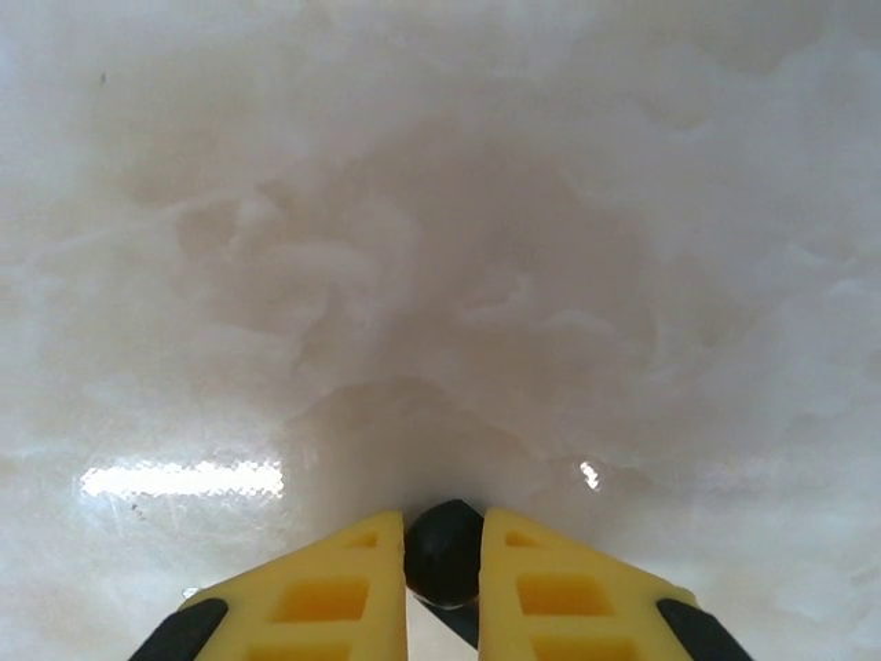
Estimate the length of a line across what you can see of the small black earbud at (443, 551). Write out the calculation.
True size ≈ 1.8 cm
Edges: (443, 503), (443, 609)
Size in the image = 609 - 503 = 106 px
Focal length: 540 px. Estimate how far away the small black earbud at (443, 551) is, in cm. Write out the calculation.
Depth = focal length · true size / size in the image = 540 · 1.8 / 106 = 9.2 cm
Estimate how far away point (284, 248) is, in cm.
8.1
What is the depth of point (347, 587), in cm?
7.0
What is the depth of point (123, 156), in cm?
7.7
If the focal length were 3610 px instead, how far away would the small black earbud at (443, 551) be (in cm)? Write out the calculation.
Depth = focal length · true size / size in the image = 3610 · 1.8 / 106 = 61.3 cm
